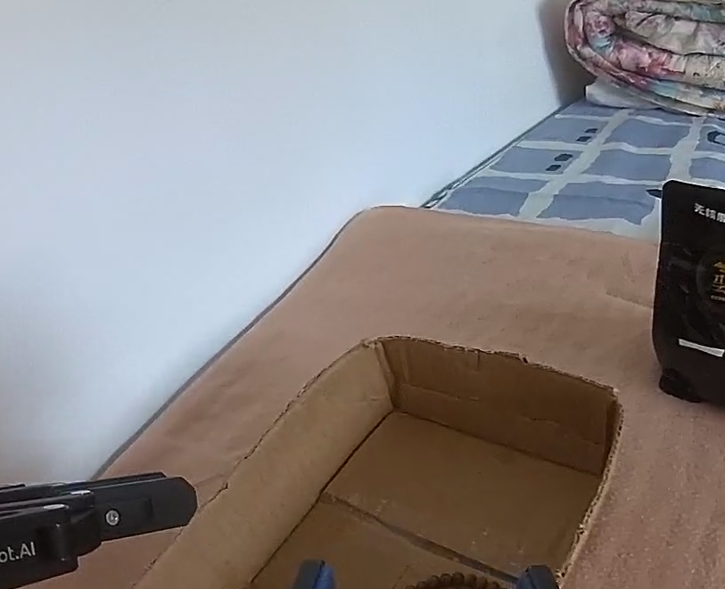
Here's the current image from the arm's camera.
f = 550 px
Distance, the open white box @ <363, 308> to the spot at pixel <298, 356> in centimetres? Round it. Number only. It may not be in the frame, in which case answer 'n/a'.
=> n/a
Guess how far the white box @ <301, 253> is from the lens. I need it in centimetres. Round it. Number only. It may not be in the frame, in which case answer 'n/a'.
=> n/a
At which pixel can you see an open cardboard box, and how far away, in centimetres? It may not be in the frame, in which case answer 'n/a'.
=> <597, 428>, 27 cm
